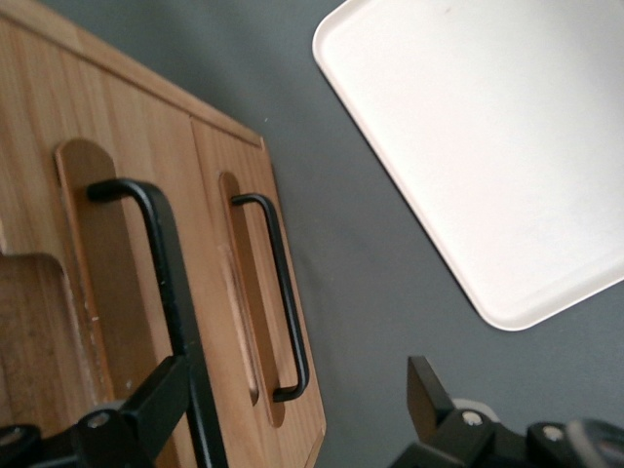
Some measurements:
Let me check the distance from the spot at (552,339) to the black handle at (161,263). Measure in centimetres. 39.2 centimetres.
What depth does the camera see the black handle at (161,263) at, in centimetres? 14.7 centimetres.
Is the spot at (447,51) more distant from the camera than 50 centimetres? No.
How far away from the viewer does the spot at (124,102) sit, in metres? 0.190 metres.
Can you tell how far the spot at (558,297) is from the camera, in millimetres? 375 millimetres.
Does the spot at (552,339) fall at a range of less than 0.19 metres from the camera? No.
